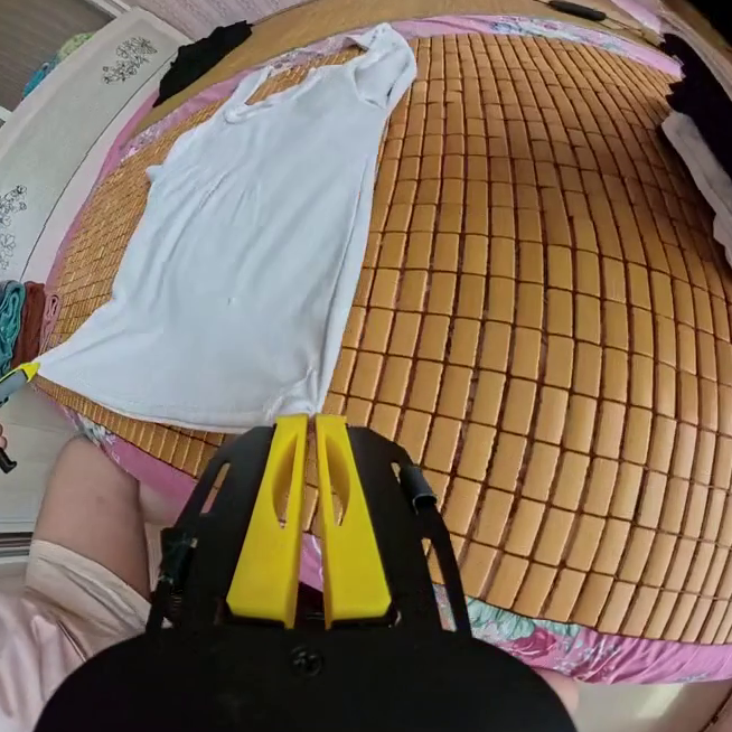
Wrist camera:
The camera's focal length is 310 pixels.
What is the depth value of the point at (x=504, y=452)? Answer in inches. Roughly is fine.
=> 7 inches
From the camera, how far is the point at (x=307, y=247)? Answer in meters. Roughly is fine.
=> 0.26 meters
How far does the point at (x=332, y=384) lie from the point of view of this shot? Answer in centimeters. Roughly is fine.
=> 23 centimeters
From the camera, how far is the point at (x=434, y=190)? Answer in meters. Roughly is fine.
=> 0.25 meters
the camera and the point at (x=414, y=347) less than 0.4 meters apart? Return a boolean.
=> true
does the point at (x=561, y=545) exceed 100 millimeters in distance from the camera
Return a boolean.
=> true
